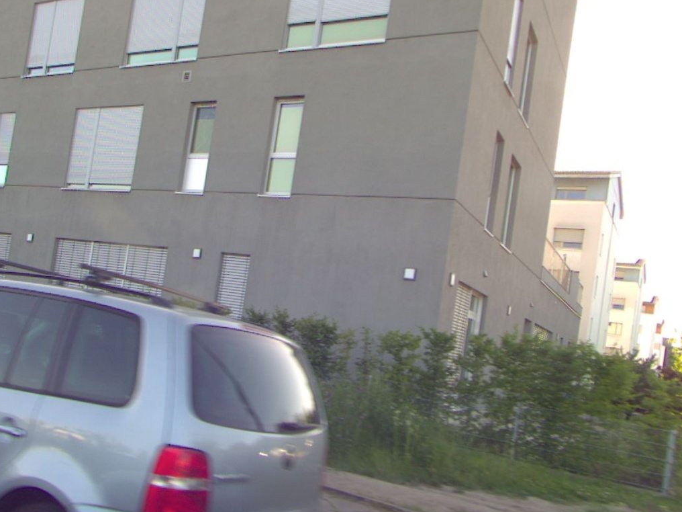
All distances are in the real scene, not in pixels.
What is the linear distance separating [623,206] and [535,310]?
33.5m

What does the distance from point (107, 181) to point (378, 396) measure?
44.0 ft

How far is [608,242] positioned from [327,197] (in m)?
38.0

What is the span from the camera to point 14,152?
21.2 m

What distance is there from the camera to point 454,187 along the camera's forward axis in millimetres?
14713

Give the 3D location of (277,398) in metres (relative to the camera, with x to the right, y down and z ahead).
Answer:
(-0.32, 0.69, 3.28)

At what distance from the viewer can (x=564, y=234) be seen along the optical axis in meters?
46.2

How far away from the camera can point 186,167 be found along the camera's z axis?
1818 cm

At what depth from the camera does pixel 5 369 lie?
3089 mm

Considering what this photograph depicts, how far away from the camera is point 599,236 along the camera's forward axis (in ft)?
148

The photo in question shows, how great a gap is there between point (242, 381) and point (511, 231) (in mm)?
17940

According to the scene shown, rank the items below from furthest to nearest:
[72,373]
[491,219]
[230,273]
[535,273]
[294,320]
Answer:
1. [535,273]
2. [491,219]
3. [230,273]
4. [294,320]
5. [72,373]

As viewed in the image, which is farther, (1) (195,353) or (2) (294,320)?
(2) (294,320)

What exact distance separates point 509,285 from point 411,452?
42.1 feet

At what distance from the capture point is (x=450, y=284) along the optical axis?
14.9 m

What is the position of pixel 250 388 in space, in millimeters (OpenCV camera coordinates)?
(-437, 611, 3114)

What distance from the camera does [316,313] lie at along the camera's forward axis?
15549 mm

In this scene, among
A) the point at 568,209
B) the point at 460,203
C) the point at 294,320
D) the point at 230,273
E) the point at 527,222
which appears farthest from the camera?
the point at 568,209

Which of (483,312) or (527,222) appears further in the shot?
(527,222)

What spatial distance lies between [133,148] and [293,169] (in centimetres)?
547

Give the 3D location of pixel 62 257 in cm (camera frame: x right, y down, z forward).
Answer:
(-853, 2, 1954)

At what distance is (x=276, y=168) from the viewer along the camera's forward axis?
17.1m
